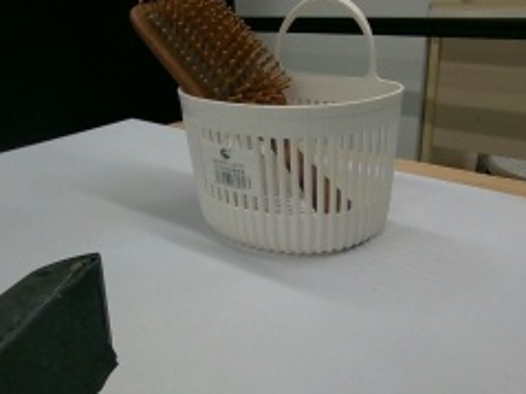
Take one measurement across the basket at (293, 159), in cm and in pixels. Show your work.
Physical size ~ 14.3 cm
Edge pixels: (189, 151), (398, 109)
Apparent size = sqrt((398 - 189)**2 + (151 - 109)**2) = 213 px
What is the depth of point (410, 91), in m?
1.46
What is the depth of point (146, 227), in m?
0.37
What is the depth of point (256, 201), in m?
0.31
